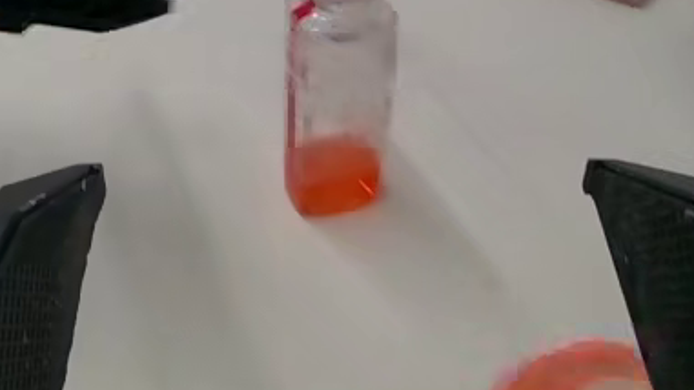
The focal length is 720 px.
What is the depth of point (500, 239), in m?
0.410
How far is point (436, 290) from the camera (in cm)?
38.1
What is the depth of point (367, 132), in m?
0.393
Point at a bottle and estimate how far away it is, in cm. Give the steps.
Location: (343, 26)
Edges: (287, 79), (393, 81)
Span in pixels = √((393 − 287)² + (81 − 79)²) = 106 px
Physical span ≈ 5.7 cm
Distance from the camera = focal length × physical span ÷ span in pixels = 720 × 5.7 ÷ 106 = 38.7 cm
